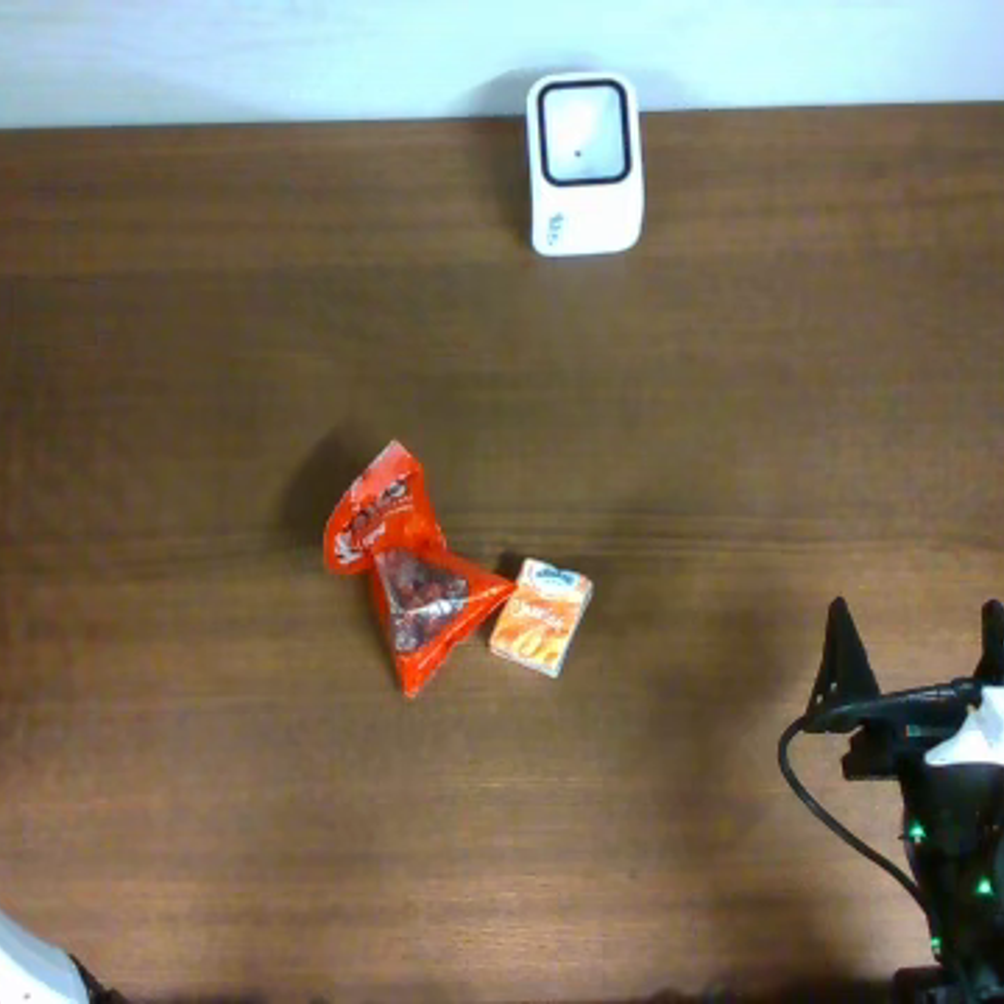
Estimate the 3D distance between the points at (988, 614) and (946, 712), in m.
0.10
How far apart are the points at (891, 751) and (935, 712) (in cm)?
3.2
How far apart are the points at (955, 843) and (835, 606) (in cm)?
15.1
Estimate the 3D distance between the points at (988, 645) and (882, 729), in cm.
12.4
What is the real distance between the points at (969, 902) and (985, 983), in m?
0.04
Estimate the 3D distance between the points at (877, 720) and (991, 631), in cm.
11.9
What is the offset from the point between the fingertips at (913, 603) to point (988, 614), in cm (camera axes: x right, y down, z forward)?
4.7, 0.7, 0.3
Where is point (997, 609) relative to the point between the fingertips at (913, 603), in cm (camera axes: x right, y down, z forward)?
4.8, 0.3, -0.6
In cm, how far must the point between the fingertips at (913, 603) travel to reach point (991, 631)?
5.1
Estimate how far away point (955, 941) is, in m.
0.66
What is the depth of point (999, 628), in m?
0.76
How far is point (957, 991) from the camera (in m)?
0.65
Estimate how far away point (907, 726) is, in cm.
69.4
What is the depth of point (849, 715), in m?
0.71
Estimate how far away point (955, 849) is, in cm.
68.1
